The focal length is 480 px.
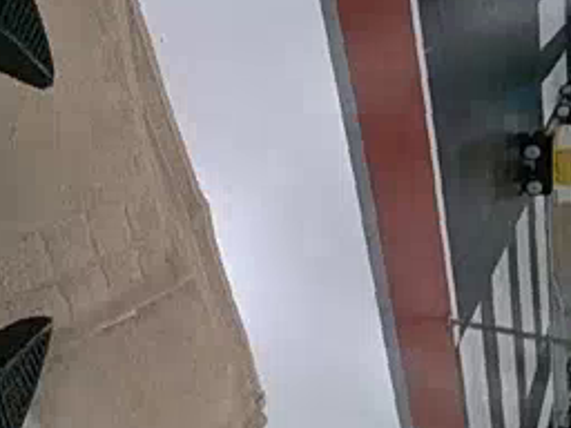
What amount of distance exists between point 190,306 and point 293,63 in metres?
0.253

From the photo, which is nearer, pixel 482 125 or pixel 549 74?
pixel 482 125

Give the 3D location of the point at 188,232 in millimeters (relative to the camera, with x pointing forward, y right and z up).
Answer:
(361, -74, -14)

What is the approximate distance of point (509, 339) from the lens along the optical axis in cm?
471.8

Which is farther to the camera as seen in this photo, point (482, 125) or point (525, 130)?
point (525, 130)

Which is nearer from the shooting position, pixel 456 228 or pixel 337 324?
pixel 337 324

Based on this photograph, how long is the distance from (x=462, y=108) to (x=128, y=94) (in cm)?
365.3

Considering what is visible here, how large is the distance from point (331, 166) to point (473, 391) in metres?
3.870

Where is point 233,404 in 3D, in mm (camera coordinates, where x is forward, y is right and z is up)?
(412, -46, -162)

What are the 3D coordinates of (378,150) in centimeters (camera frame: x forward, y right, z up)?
(257.8, 47.6, 33.4)

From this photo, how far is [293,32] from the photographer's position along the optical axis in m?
0.465

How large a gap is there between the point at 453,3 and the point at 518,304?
10.456ft

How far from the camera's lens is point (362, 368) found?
62.4 cm

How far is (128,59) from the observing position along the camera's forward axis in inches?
12.22

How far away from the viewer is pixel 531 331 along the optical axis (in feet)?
18.631

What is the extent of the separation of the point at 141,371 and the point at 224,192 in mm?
155

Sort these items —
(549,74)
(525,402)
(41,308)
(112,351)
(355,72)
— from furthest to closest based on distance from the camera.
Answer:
(549,74)
(525,402)
(355,72)
(112,351)
(41,308)

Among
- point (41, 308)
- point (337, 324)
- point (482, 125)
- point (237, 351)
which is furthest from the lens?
point (482, 125)

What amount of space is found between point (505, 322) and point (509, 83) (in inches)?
88.17

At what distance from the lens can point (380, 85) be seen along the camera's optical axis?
2.548 metres

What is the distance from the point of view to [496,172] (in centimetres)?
440.6

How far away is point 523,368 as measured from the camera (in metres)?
5.176

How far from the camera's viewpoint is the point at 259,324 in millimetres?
452
